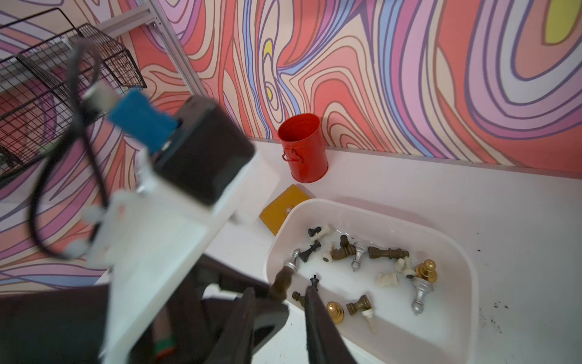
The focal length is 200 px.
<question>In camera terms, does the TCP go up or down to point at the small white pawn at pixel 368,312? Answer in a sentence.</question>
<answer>Camera frame says down.</answer>
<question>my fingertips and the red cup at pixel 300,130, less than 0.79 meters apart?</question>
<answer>yes</answer>
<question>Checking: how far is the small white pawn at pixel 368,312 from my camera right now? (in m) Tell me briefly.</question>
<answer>Roughly 0.282 meters from the viewpoint.</answer>
